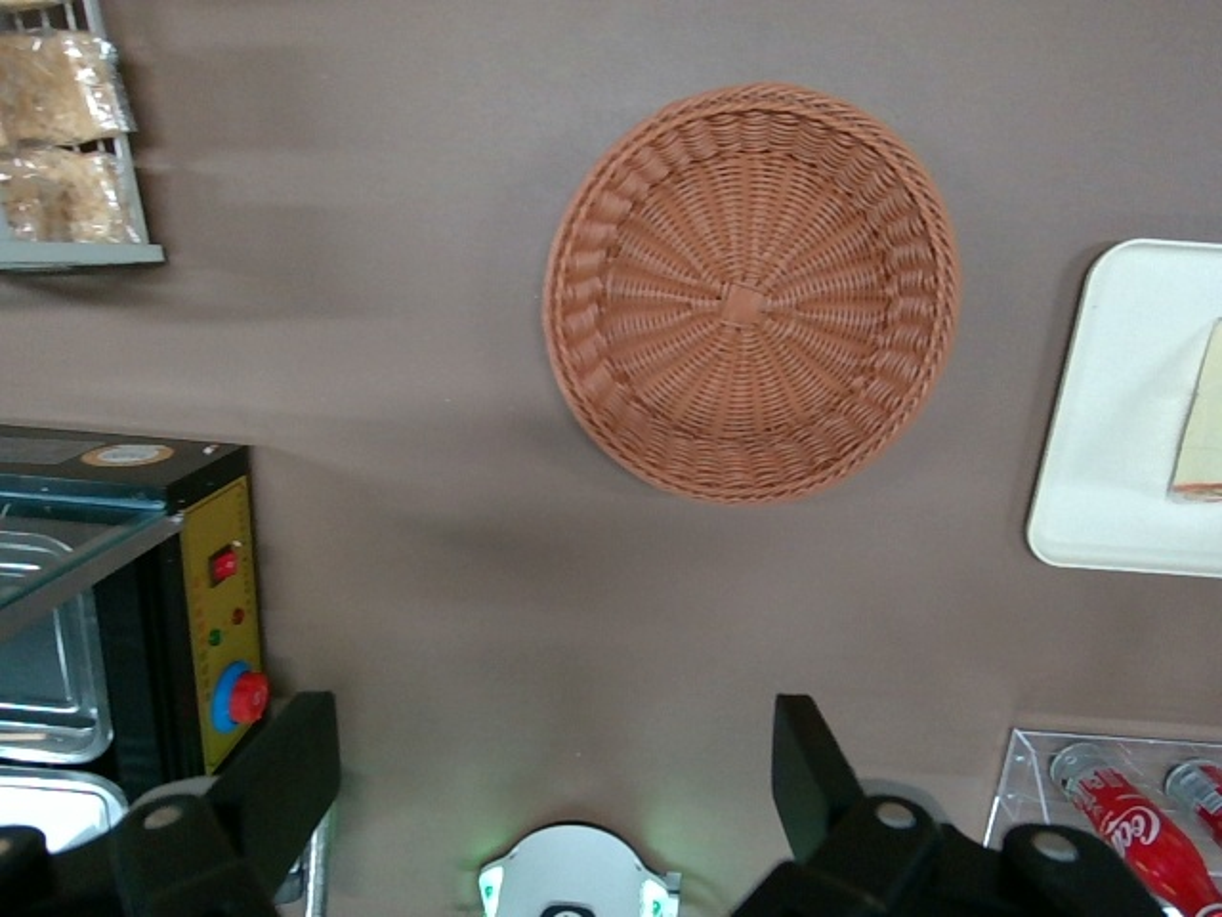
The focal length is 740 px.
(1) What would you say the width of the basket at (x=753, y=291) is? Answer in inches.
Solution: Roughly 11.5 in
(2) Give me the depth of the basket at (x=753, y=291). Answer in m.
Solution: Roughly 0.565 m
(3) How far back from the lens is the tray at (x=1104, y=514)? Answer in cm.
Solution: Roughly 61.6 cm
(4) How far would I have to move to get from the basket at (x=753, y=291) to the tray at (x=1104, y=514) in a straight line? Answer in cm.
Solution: Roughly 35.5 cm
